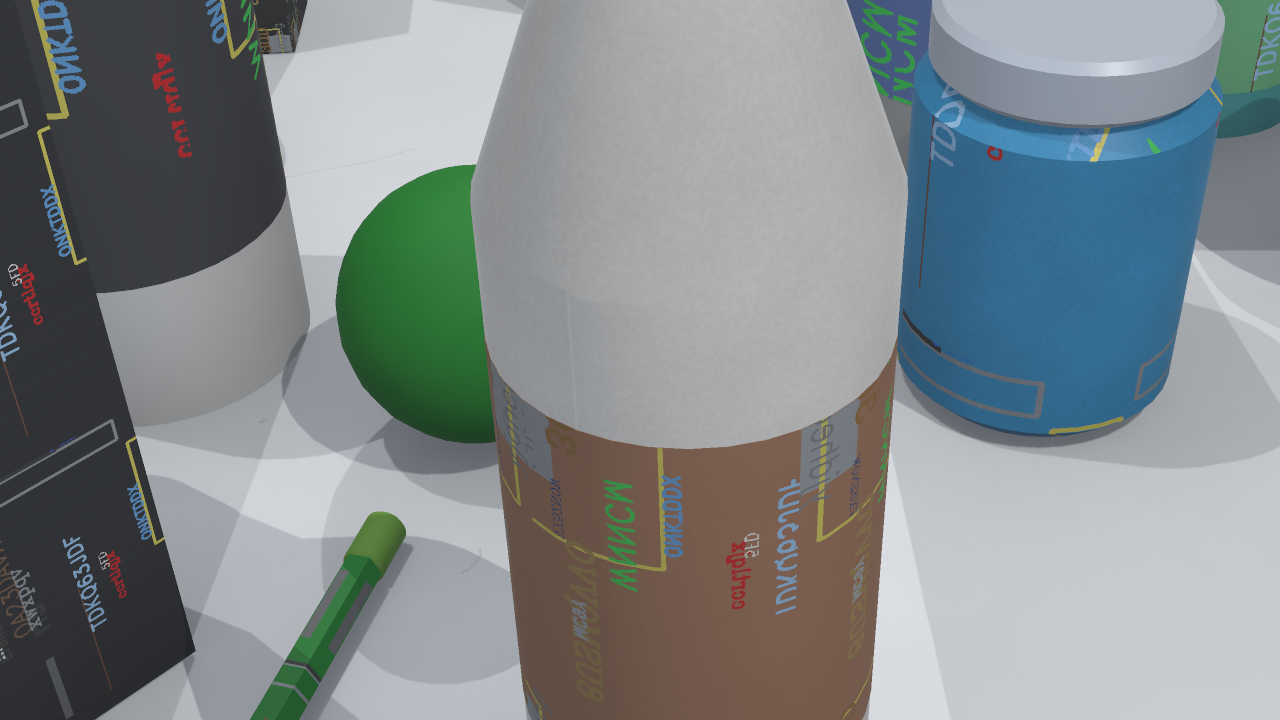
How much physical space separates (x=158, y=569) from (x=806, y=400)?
0.545 ft

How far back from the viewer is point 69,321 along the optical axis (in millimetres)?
294

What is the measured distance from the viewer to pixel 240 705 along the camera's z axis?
1.116 feet

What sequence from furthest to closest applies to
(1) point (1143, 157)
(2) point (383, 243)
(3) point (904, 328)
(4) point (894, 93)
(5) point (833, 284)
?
(4) point (894, 93)
(3) point (904, 328)
(2) point (383, 243)
(1) point (1143, 157)
(5) point (833, 284)

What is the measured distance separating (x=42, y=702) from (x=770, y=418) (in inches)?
7.01

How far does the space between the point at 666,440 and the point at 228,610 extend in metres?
0.173

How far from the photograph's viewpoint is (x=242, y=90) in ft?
1.265

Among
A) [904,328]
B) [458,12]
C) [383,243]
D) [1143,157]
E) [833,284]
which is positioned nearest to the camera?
[833,284]

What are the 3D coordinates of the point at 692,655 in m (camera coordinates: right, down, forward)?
(0.008, 0.043, 0.246)

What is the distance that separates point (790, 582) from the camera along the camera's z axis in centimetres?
24.1

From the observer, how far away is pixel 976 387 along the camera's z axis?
38.9 centimetres

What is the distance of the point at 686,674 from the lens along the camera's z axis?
248 mm

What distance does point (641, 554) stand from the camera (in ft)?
0.771

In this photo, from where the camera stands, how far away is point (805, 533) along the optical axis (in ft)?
0.777

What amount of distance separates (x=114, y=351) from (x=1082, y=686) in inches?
9.10

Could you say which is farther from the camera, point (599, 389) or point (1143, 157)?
point (1143, 157)

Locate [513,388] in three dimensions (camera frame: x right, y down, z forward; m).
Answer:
(-0.017, 0.004, 0.233)

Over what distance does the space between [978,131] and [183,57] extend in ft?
0.563

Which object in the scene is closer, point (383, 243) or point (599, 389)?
point (599, 389)

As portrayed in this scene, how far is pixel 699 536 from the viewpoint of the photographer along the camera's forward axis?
23.1 centimetres

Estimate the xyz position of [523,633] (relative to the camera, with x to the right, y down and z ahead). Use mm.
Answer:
(-19, 44, 270)

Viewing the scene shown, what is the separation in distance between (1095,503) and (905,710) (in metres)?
0.077
